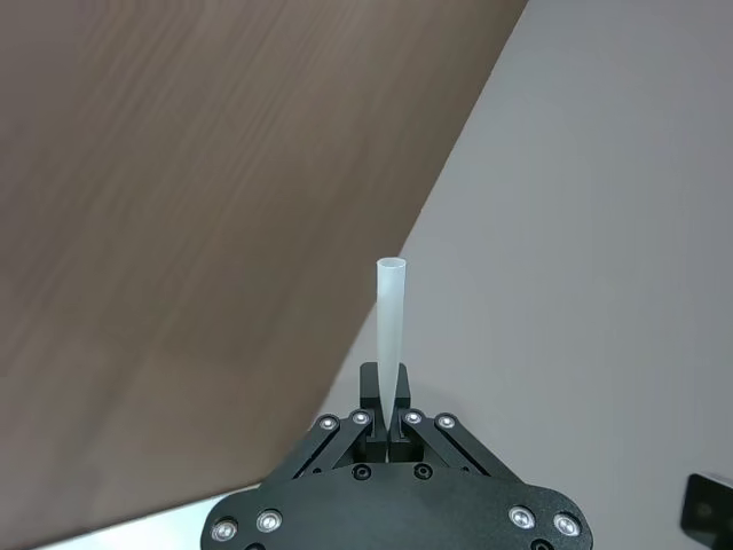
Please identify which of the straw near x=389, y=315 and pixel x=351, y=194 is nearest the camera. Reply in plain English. The straw near x=389, y=315.
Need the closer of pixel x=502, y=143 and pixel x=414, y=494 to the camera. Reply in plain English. Pixel x=414, y=494 is nearer.
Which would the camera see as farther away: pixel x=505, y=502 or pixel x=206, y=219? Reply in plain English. Pixel x=206, y=219 lies farther out.
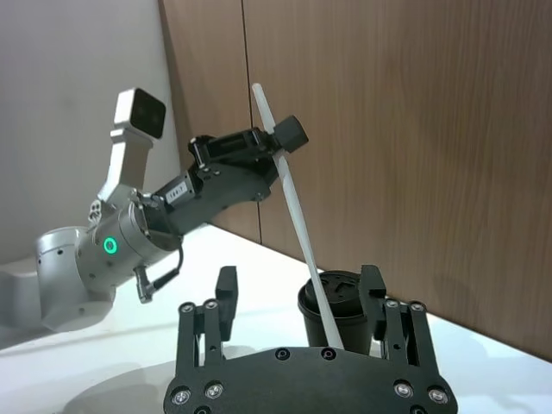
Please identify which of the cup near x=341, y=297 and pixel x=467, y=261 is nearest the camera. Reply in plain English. The cup near x=341, y=297.
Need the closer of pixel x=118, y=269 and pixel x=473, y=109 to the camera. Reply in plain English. Pixel x=118, y=269 is nearer.
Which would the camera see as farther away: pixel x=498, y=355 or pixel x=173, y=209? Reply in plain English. Pixel x=498, y=355 lies farther out.
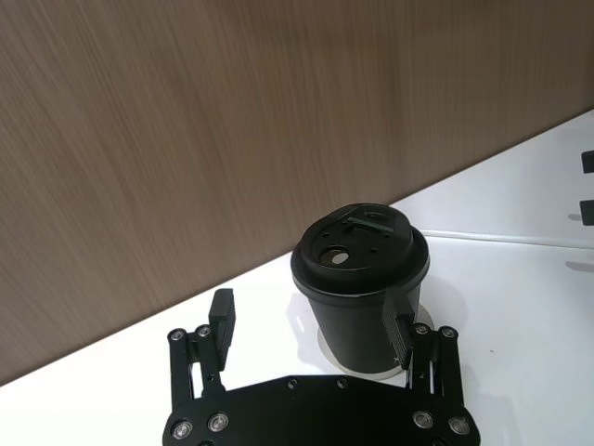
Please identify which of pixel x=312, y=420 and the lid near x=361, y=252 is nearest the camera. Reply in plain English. Pixel x=312, y=420.
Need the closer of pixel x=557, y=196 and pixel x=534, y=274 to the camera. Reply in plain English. Pixel x=534, y=274 is nearer.
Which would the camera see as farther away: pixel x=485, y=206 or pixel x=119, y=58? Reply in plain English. Pixel x=485, y=206 lies farther out.
